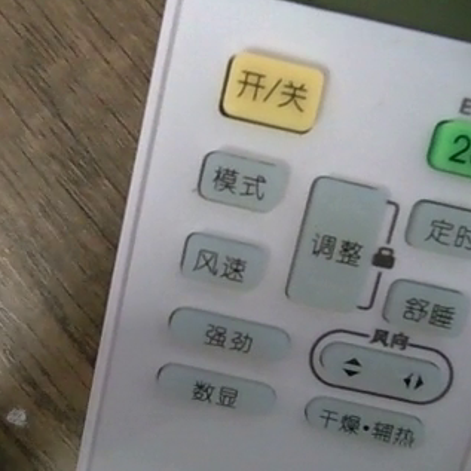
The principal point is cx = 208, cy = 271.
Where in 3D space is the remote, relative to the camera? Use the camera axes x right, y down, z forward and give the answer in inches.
(0.8, -0.9, 2.8)
